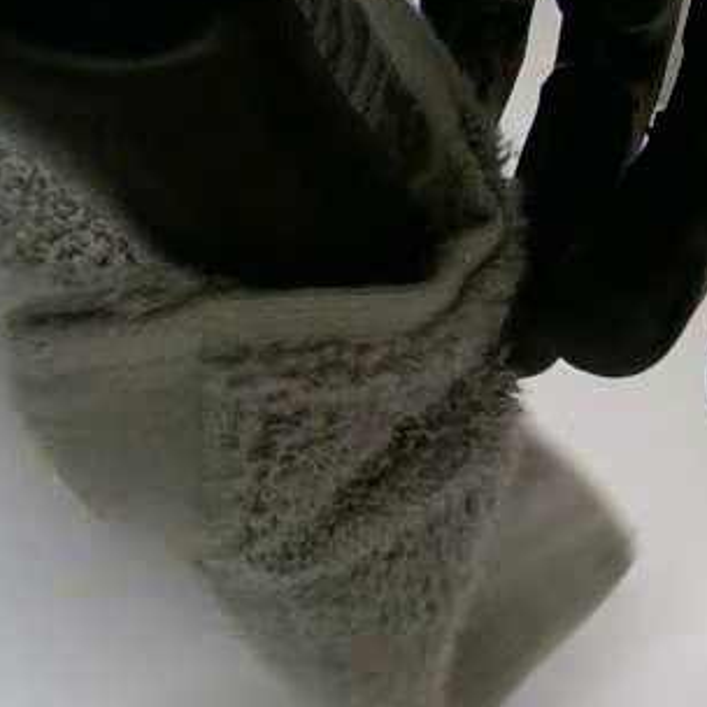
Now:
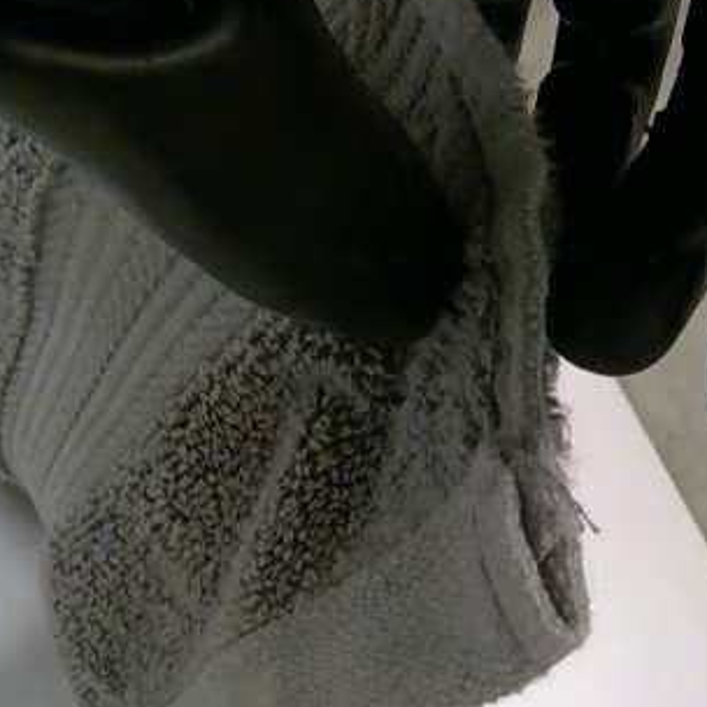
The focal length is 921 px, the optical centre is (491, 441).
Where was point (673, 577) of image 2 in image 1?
out of view
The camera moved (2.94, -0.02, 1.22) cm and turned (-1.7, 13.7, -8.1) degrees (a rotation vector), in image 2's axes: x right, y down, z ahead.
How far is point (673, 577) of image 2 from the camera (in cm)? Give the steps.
Same point in image 1: out of view, so can't triangulate
Depth by eye ≈ 67.9 cm
